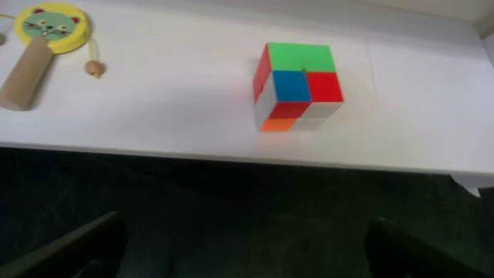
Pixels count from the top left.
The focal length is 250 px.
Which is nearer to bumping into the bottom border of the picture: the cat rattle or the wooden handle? the wooden handle
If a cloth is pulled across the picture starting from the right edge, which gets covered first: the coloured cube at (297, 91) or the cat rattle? the coloured cube
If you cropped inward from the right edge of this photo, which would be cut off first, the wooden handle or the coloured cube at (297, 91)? the coloured cube
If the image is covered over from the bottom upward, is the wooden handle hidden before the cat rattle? yes
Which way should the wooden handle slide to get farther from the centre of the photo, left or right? left
